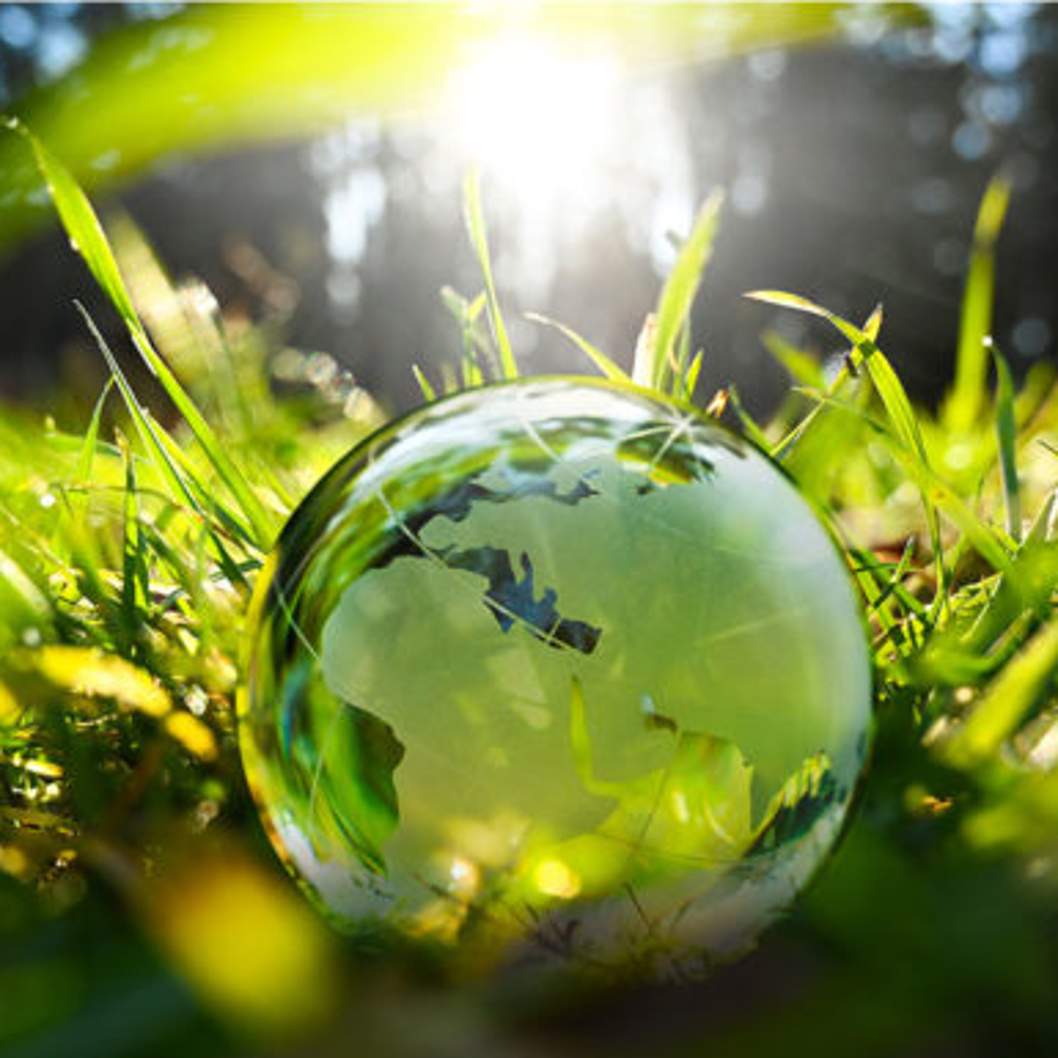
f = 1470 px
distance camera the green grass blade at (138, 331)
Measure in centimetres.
16.9
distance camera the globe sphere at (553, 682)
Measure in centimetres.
12.8
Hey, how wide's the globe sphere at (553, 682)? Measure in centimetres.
5.5
